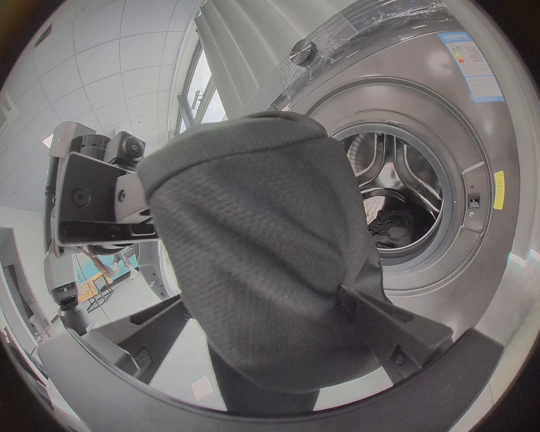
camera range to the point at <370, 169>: 44 centimetres.
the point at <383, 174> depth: 41 centimetres.
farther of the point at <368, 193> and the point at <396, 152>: The point at <368, 193>.
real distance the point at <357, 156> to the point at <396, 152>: 14 centimetres.
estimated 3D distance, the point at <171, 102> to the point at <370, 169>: 347 centimetres.
